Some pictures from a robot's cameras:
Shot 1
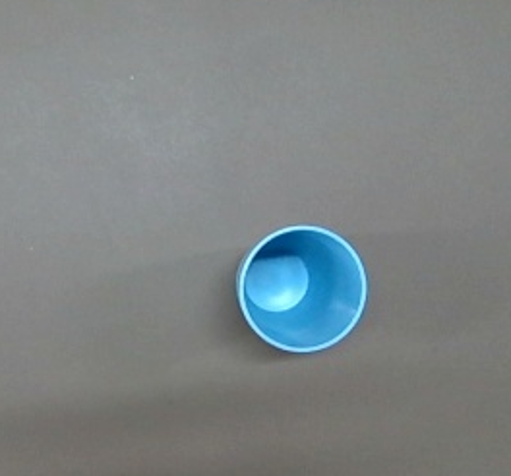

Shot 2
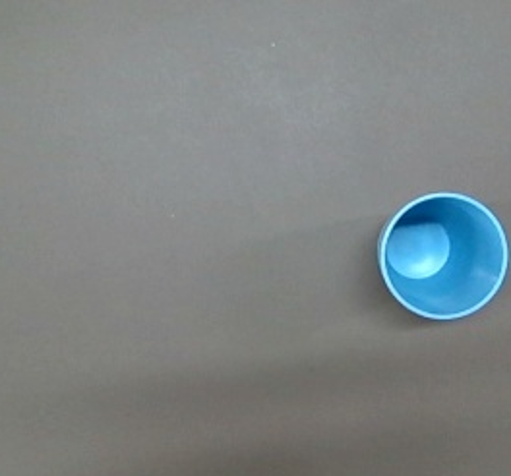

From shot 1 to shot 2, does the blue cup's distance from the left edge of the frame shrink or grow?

Grow.

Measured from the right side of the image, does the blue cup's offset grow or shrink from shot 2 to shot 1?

Grow.

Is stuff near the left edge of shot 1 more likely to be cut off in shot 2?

No.

